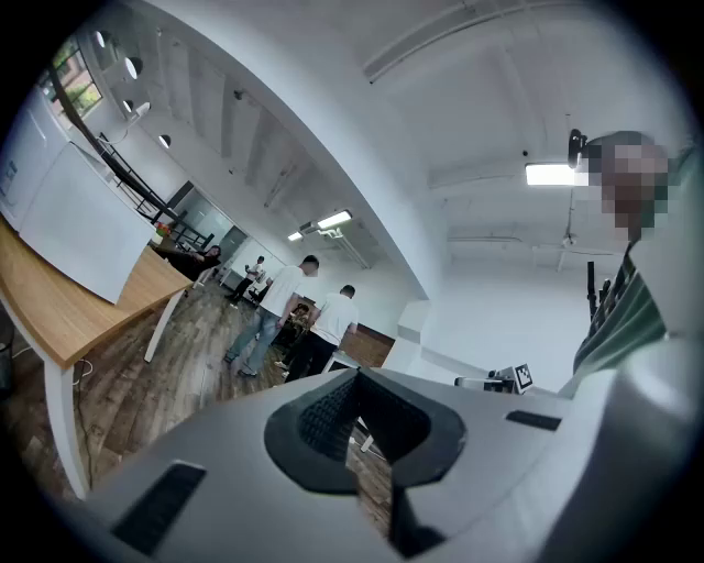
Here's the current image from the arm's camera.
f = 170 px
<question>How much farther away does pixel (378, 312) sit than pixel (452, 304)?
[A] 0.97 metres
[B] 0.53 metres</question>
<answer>A</answer>
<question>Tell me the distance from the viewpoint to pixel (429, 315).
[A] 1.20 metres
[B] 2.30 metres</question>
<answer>B</answer>
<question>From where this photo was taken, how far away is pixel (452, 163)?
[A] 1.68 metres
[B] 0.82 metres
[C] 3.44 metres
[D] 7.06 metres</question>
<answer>A</answer>
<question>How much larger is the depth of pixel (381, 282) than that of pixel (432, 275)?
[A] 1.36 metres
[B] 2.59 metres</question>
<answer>A</answer>
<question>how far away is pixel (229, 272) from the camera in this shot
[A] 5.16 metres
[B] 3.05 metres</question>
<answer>A</answer>
